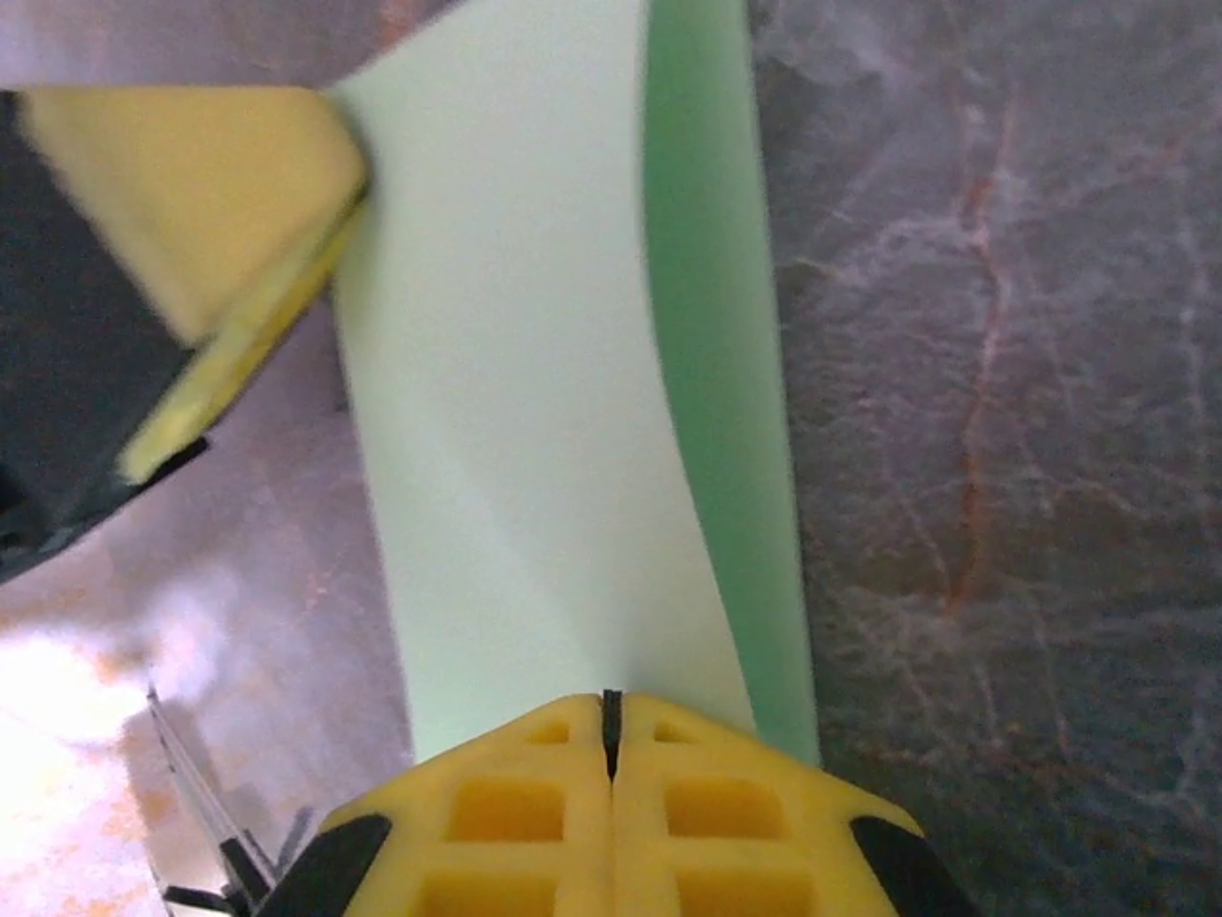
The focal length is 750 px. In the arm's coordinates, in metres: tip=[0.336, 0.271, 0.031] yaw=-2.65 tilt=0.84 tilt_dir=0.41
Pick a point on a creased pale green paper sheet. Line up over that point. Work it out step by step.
Creased pale green paper sheet: pixel (548, 568)
Going straight down, the gripper lands at: (669, 701)
Error right in the image ≈ -0.022 m
Error up in the image ≈ 0.012 m
Image right, in the arm's axes = (cos(yaw), sin(yaw)) = (cos(-2.65), sin(-2.65)) = (-0.882, -0.472)
Image up, in the arm's axes = (-sin(yaw), cos(yaw)) = (0.472, -0.882)
Move = error right × image right + error up × image up = -0.022 × (-0.882, -0.472) + 0.012 × (0.472, -0.882) = (0.025, 0.000) m
New position = tip + move = (0.336, 0.271) + (0.025, 0.000) = (0.361, 0.271) m
Length of the move = √(0.025² + 0.000²) = 0.025 m
Lined up already (within 0.02 m)? 0.025 ≥ 0.02, so no
